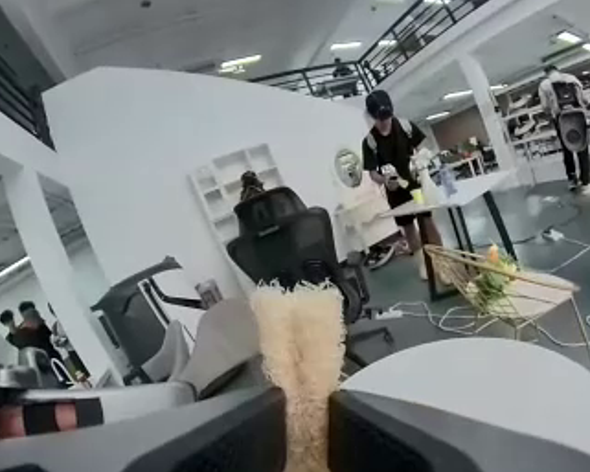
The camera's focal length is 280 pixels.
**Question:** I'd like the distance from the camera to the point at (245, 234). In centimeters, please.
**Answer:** Approximately 128.2 centimeters.

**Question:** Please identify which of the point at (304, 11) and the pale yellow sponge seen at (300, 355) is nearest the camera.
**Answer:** The pale yellow sponge seen at (300, 355).

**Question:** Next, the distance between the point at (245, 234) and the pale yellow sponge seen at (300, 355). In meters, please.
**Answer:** Approximately 1.210 meters.

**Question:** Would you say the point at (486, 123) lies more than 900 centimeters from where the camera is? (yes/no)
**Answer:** No.

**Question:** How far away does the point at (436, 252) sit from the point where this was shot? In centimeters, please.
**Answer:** Approximately 83.5 centimeters.

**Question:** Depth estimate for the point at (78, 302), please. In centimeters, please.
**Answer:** Approximately 197.6 centimeters.

